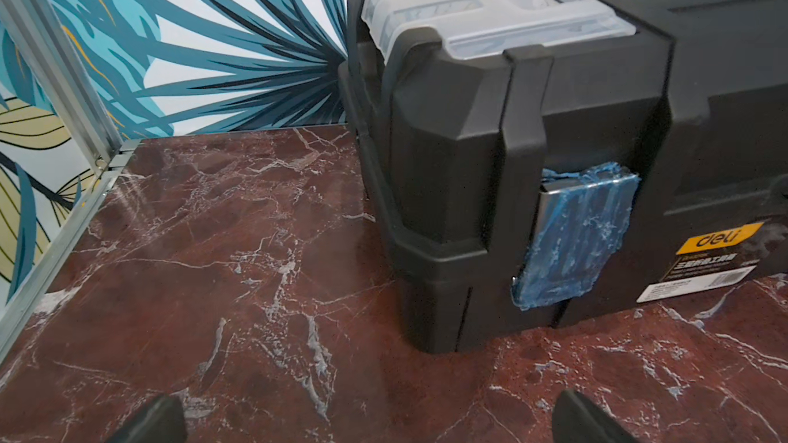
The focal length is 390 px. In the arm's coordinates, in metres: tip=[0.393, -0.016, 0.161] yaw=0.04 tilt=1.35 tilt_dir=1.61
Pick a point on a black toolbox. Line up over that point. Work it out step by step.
Black toolbox: pixel (652, 132)
Spot straight below the gripper: below the picture
Gap right in the picture: about 0.119 m
Gap up in the picture: about 0.096 m
Picture right, in the arm's axes = (cos(yaw), sin(yaw)) = (cos(0.04), sin(0.04)) = (0.999, 0.040)
Picture up, in the arm's axes = (-sin(yaw), cos(yaw)) = (-0.040, 0.999)
Move = gap right * picture right + gap up * picture up = 0.119 * (0.999, 0.040) + 0.096 * (-0.040, 0.999) = (0.115, 0.101) m
New position = tip + move = (0.393, -0.016) + (0.115, 0.101) = (0.508, 0.085) m
Distance to move = sqrt(0.115^2 + 0.101^2) = 0.153 m
Lined up to begin with (within 0.02 m)? 0.153 >= 0.02, so no
